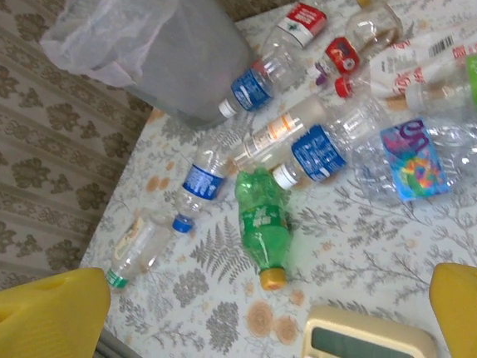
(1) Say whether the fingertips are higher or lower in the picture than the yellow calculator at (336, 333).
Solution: higher
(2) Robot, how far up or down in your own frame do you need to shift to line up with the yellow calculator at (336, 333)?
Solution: down 22.2 cm
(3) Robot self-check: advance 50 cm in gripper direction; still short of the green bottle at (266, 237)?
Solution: no
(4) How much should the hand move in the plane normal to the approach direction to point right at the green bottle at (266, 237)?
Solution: right 0.1 cm and down 17.8 cm
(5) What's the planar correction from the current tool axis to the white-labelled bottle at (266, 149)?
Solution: right 0.2 cm and down 11.1 cm
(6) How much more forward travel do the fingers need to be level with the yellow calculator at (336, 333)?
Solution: roughly 14.7 cm
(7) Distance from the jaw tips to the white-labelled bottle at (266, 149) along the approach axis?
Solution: roughly 35.1 cm
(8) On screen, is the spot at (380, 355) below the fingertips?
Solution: yes
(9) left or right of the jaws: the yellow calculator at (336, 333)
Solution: right
